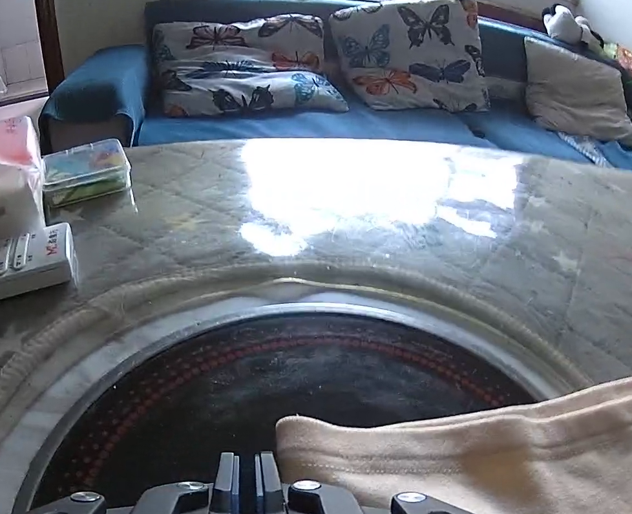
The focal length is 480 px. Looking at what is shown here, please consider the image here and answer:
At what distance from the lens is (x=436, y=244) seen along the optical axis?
0.297 m

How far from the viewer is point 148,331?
0.708 feet

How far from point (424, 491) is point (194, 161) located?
30.4cm

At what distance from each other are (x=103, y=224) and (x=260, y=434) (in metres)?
0.186

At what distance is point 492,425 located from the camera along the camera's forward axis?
176 mm

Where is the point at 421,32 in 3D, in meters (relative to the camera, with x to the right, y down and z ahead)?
(0.424, -0.879, 1.695)

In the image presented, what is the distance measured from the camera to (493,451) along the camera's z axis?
0.557ft

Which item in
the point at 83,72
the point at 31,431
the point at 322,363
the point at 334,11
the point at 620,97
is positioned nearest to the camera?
the point at 31,431

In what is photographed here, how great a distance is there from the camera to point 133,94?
121.5 centimetres

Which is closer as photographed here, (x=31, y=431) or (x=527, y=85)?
(x=31, y=431)

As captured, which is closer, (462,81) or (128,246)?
(128,246)

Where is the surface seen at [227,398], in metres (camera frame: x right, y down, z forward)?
(-0.036, 0.058, 0.189)

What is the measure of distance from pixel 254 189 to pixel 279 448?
0.218 meters

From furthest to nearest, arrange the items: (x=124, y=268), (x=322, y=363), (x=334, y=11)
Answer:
(x=334, y=11) → (x=124, y=268) → (x=322, y=363)

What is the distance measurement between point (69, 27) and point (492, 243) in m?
1.914

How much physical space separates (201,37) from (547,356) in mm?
1647

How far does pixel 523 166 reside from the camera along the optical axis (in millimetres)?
437

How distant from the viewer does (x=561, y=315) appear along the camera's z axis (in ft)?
0.830

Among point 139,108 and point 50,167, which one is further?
point 139,108

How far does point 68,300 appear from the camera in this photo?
8.93 inches

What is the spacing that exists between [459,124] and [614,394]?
61.85 inches

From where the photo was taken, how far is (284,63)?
5.327ft

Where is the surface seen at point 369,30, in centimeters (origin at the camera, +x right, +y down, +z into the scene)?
(22.6, -86.7, 167.8)
